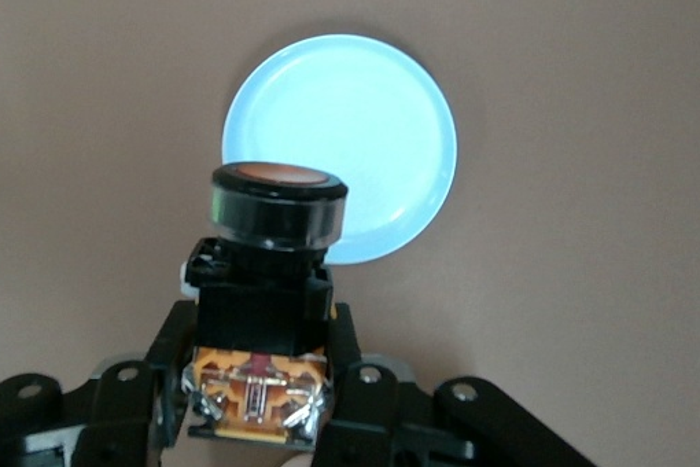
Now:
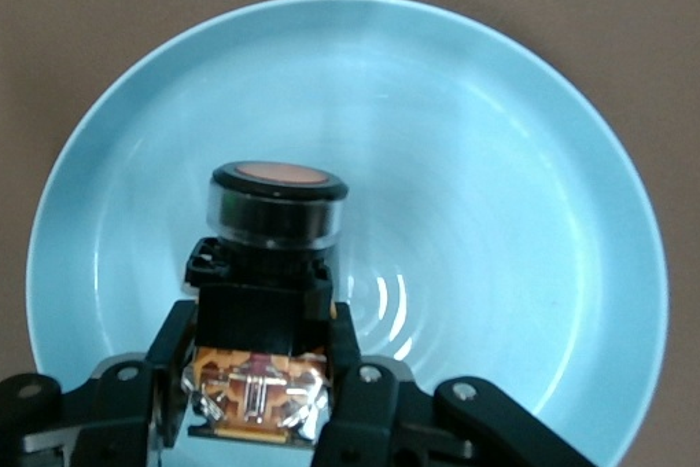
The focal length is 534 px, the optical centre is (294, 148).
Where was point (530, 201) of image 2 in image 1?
[407, 99]
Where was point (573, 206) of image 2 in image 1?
[422, 99]
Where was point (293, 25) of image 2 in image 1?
[309, 45]
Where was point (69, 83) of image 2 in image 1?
[225, 77]
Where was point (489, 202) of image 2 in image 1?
[392, 102]
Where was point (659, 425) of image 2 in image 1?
[474, 184]
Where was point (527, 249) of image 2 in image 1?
[409, 118]
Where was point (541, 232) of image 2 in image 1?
[413, 111]
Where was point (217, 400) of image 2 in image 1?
moved
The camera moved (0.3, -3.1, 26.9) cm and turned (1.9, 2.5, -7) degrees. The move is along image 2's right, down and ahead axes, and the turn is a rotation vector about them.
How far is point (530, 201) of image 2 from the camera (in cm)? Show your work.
Same point in image 1: (407, 99)
Lens distortion: small
Corrected for the turn = (407, 99) rotated by (-1.9, -2.5, 7) degrees = (387, 130)
Parallax in x = 387 - 530 = -143 px
Pixels from centre = 387 - 294 = 93 px
Depth = (focal length * move right - pixels from centre * move ahead) / parallax = (534 * 0.3 - 93 * 26.9) / (-143) = (160.2 - 2501.7) / (-143) = -2341.5 / (-143) = 16.4 cm
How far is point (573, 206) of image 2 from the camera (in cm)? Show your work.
Same point in image 1: (422, 99)
Lens distortion: small
Corrected for the turn = (422, 99) rotated by (-1.9, -2.5, 7) degrees = (401, 132)
Parallax in x = 401 - 573 = -172 px
Pixels from centre = 401 - 294 = 107 px
Depth = (focal length * move right - pixels from centre * move ahead) / parallax = (534 * 0.3 - 107 * 26.9) / (-172) = (160.2 - 2878.3) / (-172) = -2718.1 / (-172) = 15.8 cm
